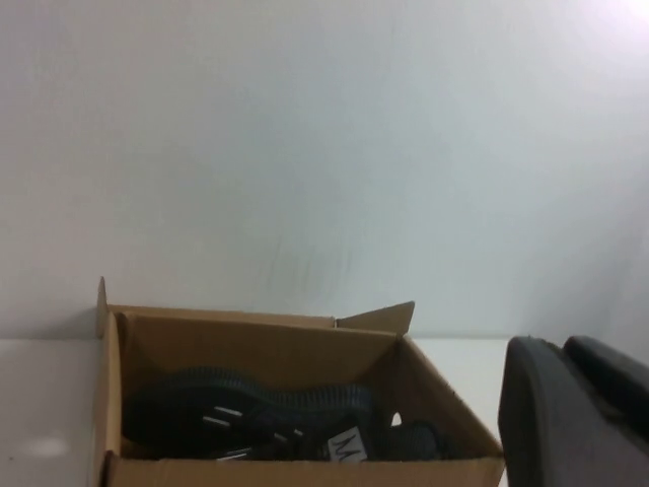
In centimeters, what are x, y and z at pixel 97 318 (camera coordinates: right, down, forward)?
(-27.7, 7.6, 76.8)

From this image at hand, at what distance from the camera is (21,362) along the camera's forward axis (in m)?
0.693

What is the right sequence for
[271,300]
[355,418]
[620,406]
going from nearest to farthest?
[620,406]
[355,418]
[271,300]

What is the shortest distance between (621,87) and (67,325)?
82.3cm

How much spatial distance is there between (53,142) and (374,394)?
43.3 centimetres

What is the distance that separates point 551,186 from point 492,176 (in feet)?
0.364

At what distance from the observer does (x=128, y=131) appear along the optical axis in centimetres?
68.5

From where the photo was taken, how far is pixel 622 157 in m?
0.960

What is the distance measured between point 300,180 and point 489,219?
0.316 meters

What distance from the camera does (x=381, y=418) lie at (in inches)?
25.22

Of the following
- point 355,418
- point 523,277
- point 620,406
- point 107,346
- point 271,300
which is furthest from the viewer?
point 523,277

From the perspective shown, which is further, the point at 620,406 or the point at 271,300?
the point at 271,300

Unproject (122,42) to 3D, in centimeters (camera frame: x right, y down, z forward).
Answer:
(-20.6, -22.3, 64.4)

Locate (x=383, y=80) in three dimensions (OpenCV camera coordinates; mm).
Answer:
(78, -220, 768)

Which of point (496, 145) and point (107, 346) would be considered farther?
point (496, 145)

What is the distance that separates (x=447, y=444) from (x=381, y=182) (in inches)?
15.90

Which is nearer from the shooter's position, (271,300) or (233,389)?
(233,389)

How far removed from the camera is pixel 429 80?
0.790 meters

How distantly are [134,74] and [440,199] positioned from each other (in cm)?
44.5

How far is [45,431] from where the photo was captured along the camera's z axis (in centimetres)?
59.4

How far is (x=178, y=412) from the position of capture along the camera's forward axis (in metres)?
0.543

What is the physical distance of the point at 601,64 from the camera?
2.848 ft

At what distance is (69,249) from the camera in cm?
71.8
